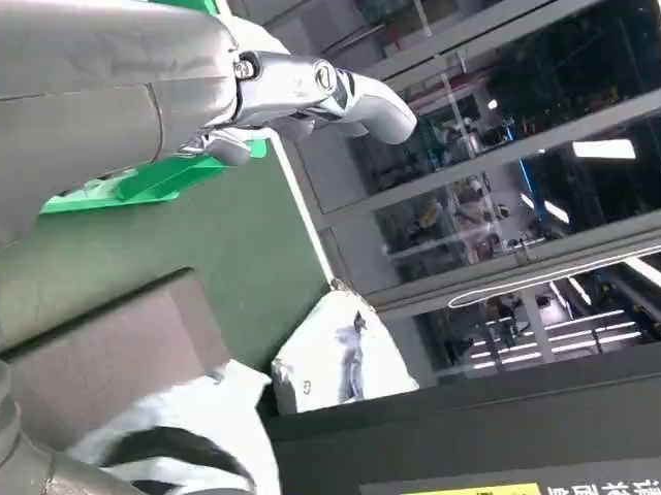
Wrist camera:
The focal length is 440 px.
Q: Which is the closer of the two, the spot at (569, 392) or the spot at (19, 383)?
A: spot at (19, 383)
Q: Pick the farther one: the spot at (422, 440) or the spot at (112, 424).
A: spot at (422, 440)
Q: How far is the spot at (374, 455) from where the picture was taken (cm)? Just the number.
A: 27.5
